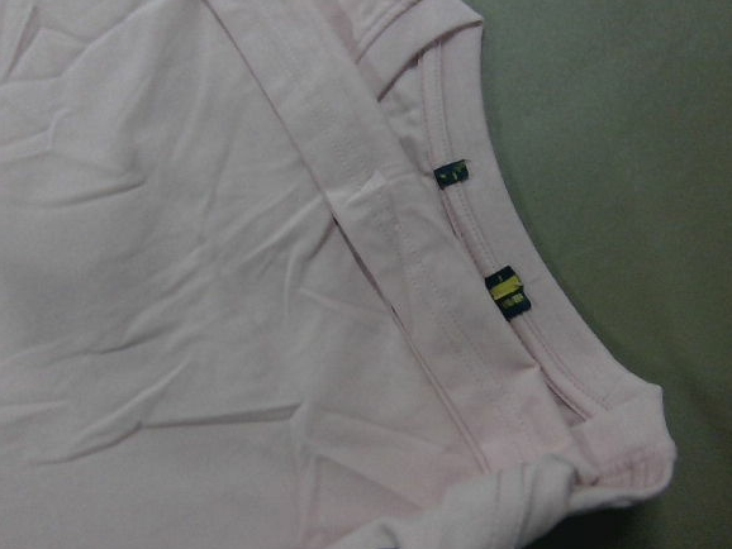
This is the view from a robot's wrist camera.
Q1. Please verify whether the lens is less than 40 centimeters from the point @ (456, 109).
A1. yep

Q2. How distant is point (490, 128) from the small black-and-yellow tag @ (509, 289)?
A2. Around 6.2 centimeters, point to point.

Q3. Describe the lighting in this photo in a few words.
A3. Dim, with darker corners

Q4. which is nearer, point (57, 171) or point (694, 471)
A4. Closer: point (694, 471)

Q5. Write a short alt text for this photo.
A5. A pale pink garment with small dark tags inside its neckline lies on a green surface.

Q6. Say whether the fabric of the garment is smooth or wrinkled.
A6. The fabric is wrinkled, with several creases across it.

